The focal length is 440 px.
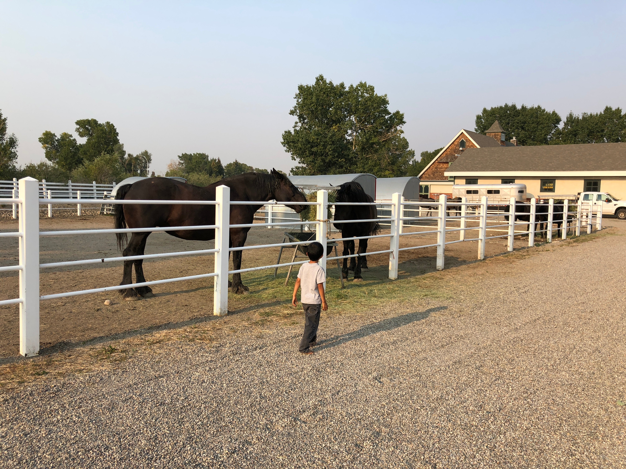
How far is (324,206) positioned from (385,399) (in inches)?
143

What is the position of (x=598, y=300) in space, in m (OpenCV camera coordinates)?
(4.00, 0.93, 6.11)

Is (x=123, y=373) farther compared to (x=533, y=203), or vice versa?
(x=533, y=203)

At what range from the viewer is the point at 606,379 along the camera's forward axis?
3369mm

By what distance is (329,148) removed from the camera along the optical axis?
38656mm

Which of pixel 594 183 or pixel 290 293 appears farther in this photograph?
pixel 594 183

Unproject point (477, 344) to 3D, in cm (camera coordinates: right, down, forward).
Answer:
(158, 105, 417)

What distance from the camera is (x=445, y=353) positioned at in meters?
3.89

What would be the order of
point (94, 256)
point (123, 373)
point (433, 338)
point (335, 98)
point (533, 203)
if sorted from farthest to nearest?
point (335, 98), point (533, 203), point (94, 256), point (433, 338), point (123, 373)

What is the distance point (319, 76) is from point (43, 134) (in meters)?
46.8

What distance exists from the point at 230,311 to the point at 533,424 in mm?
3429

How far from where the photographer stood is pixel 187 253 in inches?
188

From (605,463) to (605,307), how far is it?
415 centimetres

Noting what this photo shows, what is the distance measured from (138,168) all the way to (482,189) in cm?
5842

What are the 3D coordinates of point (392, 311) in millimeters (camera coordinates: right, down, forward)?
(991, 952, 5410)

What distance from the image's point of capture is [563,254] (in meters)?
11.1

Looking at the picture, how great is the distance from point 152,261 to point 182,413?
22.3 feet

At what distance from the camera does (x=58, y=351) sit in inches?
145

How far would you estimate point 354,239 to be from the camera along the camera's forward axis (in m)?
7.01

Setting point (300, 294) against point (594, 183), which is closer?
point (300, 294)

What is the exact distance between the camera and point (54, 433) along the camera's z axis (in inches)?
94.3

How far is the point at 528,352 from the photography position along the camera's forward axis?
3.96 metres

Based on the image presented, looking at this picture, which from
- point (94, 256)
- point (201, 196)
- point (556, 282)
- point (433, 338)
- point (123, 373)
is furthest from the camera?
point (94, 256)
